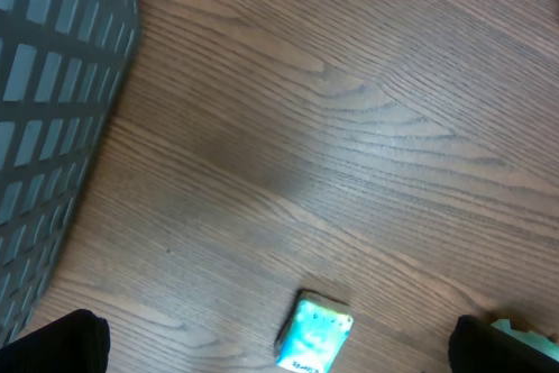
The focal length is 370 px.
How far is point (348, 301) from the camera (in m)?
0.36
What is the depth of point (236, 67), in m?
0.31
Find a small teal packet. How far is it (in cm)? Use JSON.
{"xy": [314, 335], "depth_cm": 33.8}
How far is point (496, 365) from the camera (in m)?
0.08
